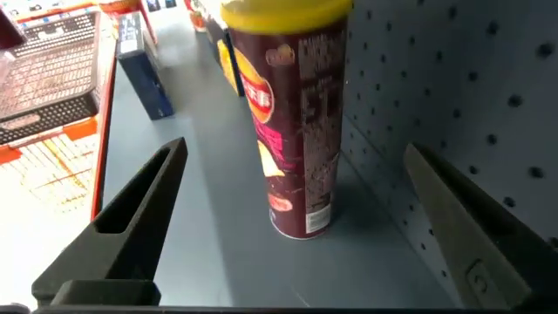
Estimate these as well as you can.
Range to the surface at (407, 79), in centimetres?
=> Its depth is about 21.0 centimetres.
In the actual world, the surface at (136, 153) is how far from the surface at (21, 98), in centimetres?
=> Roughly 65.0 centimetres in a straight line.
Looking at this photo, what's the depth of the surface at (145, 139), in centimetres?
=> 40.6 centimetres, roughly.
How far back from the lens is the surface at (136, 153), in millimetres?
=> 388 millimetres from the camera.
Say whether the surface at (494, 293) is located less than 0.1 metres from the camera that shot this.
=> yes
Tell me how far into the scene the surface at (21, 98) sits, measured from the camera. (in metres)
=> Roughly 0.770 metres.
